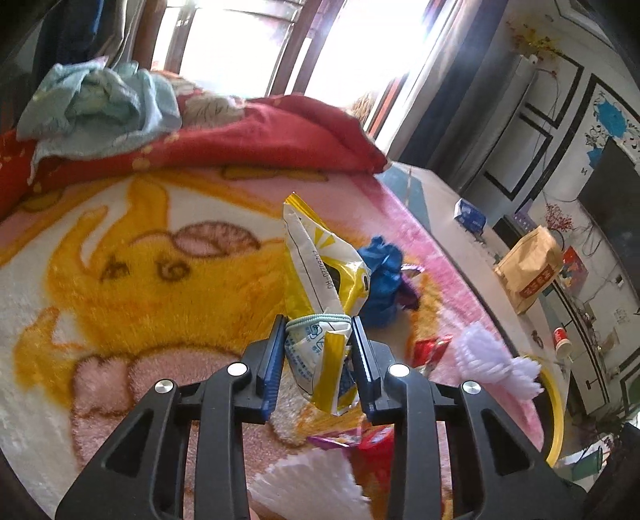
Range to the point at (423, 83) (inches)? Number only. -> 47.4
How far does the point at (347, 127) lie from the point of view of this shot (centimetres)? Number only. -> 38.2
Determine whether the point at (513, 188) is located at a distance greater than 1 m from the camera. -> Yes
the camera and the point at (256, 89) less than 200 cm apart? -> Yes
